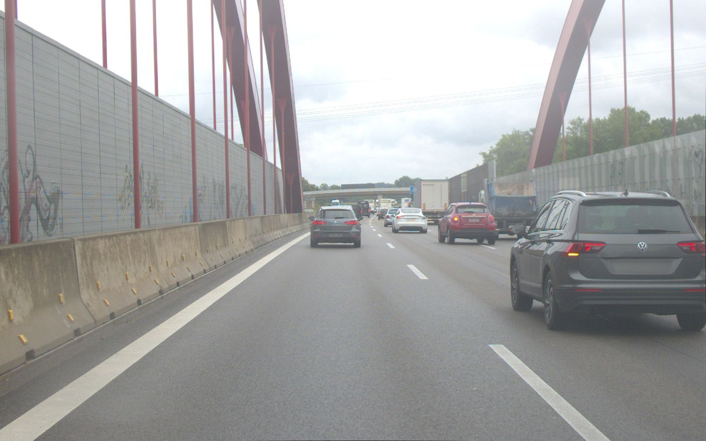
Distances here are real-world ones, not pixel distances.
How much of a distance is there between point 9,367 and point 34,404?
3.45 ft

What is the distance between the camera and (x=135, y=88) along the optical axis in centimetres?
3244

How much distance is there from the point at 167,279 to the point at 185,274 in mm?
1545

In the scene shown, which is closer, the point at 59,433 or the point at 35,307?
the point at 59,433

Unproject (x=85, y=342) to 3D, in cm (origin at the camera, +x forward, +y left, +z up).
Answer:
(1304, 274, -130)

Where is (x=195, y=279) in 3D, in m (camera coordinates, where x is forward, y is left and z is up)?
(21.90, 2.70, -1.09)

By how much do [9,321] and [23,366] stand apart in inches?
18.7

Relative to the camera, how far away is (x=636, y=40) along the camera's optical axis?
66.3 metres

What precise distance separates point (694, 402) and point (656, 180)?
48.1 m

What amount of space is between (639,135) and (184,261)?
48497 millimetres

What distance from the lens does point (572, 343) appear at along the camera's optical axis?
528 inches

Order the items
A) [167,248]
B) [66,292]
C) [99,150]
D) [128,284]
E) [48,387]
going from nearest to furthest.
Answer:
1. [48,387]
2. [66,292]
3. [128,284]
4. [167,248]
5. [99,150]

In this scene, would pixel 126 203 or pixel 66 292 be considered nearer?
pixel 66 292

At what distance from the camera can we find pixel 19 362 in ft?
34.4

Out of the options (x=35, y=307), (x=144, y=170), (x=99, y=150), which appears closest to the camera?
(x=35, y=307)

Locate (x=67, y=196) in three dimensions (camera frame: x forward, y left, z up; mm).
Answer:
(24788, 5561, 384)

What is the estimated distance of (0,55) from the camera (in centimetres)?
2048

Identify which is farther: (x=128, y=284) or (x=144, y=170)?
(x=144, y=170)

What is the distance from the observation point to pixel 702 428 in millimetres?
8453

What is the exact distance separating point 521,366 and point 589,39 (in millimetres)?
70538

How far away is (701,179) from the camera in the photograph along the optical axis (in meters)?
48.8

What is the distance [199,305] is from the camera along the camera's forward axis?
1796cm

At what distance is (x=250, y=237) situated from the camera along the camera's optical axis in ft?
115
